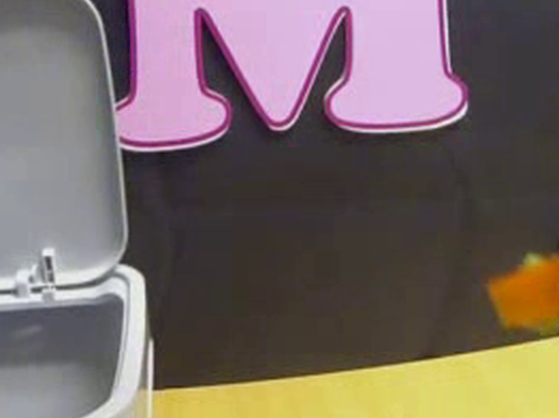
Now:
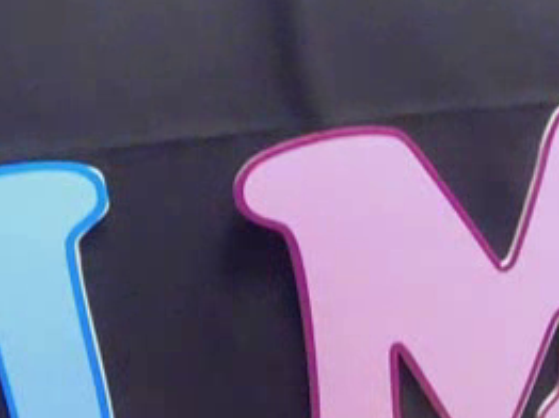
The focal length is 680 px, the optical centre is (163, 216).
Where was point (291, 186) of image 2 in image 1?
out of view
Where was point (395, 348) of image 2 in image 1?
[199, 12]
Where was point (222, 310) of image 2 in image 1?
out of view
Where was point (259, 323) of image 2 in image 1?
out of view
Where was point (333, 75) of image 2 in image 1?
out of view
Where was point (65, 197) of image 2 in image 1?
out of view
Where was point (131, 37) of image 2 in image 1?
out of view
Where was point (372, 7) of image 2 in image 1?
out of view
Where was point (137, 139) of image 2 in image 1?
out of view
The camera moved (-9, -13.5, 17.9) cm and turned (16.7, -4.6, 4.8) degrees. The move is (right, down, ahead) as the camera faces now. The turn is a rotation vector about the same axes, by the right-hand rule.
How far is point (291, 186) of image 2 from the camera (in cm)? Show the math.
Same point in image 1: out of view, so can't triangulate
Estimated depth ≈ 44.0 cm
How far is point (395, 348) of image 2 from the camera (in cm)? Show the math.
Same point in image 1: (199, 12)
Lens distortion: too large to triangulate
Estimated depth ≈ 44.9 cm
